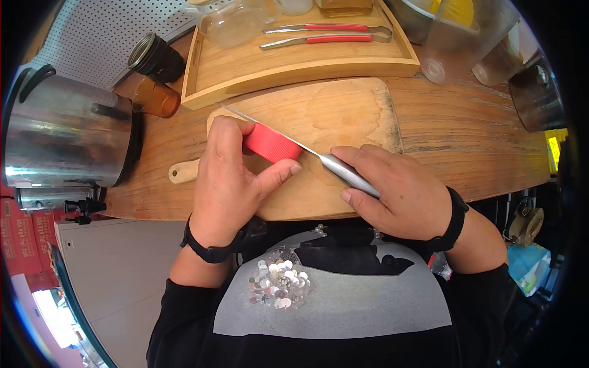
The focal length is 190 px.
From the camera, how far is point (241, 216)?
0.18 m

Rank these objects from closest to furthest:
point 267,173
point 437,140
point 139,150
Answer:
point 267,173 < point 437,140 < point 139,150

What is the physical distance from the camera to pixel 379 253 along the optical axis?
182 millimetres

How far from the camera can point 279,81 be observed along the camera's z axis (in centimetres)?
24.4

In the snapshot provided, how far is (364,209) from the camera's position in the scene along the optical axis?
0.552 feet

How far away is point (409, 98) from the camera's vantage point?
214 mm

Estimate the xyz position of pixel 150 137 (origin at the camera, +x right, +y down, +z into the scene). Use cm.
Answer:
(-29.0, -10.2, 32.7)

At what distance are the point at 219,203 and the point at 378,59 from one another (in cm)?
26.4

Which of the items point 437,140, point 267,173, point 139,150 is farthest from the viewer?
point 139,150

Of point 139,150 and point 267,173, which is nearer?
point 267,173

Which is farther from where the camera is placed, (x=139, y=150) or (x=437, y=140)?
(x=139, y=150)

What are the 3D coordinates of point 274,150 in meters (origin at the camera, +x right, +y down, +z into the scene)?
(-0.010, -0.034, 0.191)

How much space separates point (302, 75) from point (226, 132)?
0.504ft

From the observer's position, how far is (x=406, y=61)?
178 millimetres

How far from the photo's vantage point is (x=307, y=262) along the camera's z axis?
192 millimetres

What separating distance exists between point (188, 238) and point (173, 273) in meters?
0.12

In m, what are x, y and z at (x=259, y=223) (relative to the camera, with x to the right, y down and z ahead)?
(-0.031, 0.049, 0.231)

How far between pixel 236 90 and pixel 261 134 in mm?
124

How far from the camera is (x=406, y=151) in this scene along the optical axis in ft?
0.72

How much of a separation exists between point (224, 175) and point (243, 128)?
0.05 metres

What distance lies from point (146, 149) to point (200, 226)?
28.7 cm

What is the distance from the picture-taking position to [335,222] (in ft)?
1.09
